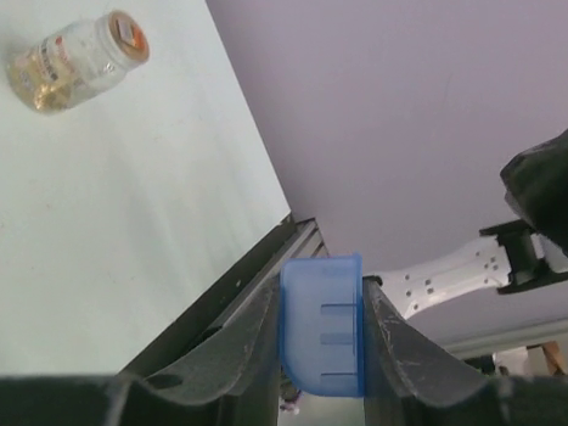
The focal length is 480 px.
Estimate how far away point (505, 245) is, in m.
0.58
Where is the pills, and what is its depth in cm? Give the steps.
Location: (41, 83)
Opposite edges: (16, 95), (142, 29)
Span in pixels = √((142 − 16)² + (95 − 29)²) = 142 px
Real span ≈ 10.5 cm
Distance = focal length × real span / span in pixels = 480 × 10.5 / 142 = 35.5 cm
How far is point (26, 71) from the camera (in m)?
0.34
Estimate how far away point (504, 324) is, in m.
0.83
